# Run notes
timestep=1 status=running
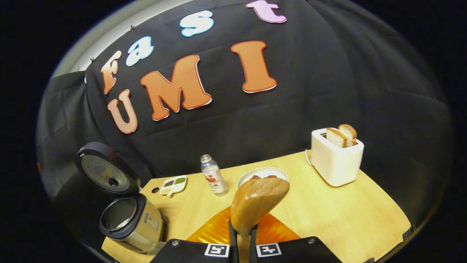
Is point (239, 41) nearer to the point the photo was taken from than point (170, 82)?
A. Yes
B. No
A

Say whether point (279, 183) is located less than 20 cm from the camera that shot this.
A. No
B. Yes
B

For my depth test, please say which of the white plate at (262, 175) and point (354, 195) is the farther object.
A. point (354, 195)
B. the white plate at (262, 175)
B

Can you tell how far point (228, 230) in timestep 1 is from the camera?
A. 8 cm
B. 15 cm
A

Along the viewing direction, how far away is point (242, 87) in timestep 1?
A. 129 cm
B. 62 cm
B

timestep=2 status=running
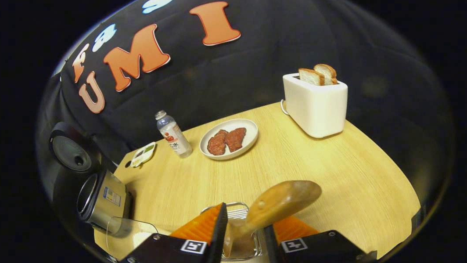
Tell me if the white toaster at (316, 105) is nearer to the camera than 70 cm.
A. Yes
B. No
A

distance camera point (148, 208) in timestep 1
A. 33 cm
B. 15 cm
A

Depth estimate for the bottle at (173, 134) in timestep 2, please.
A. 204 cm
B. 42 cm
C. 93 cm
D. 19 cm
B

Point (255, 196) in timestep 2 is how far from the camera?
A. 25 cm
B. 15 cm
A

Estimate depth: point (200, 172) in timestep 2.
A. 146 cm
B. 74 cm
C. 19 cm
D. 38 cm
D

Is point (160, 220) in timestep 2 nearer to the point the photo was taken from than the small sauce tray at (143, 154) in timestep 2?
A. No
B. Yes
B

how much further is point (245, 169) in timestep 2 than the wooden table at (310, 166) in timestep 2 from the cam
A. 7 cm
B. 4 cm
A

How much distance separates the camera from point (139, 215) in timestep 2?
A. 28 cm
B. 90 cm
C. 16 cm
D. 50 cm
A

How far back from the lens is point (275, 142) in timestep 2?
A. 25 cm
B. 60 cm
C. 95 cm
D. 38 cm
D

